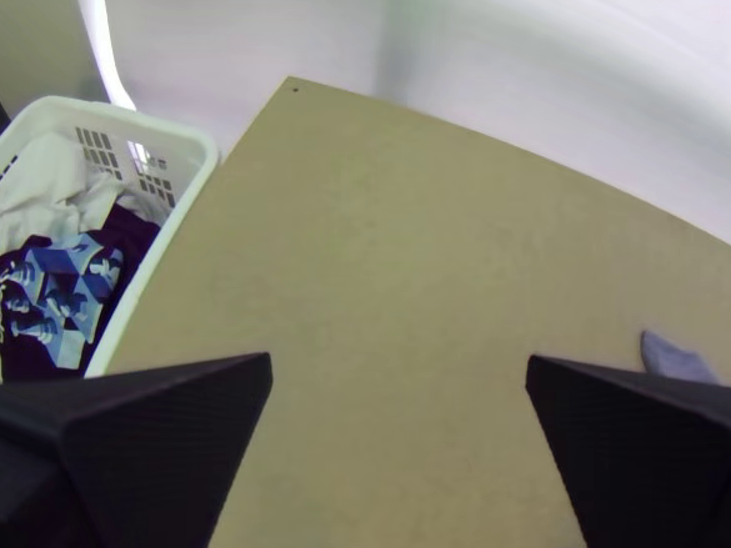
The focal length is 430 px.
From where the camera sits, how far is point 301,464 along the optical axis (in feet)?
1.09

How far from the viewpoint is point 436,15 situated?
0.47 meters

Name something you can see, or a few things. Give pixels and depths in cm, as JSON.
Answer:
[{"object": "white basket", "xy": [196, 149], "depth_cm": 50.3}]

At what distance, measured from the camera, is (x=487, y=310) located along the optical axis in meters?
0.41

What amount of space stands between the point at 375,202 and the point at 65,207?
0.44m

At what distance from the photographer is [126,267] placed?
48.2 cm

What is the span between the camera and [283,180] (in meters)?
0.46

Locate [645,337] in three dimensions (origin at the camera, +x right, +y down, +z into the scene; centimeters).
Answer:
(31.7, 7.6, 41.3)

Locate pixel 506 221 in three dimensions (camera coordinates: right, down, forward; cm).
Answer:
(15.9, -5.9, 46.8)

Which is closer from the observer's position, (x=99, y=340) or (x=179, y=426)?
(x=179, y=426)

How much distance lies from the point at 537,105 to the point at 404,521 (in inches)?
21.21

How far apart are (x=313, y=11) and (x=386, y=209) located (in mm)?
303

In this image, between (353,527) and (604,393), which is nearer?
(604,393)

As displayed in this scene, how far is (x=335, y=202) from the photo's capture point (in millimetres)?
456

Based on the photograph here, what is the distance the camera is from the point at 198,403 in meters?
0.07

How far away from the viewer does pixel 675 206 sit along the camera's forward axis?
0.59 meters

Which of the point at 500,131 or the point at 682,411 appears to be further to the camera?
the point at 500,131

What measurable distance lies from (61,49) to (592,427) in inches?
38.82
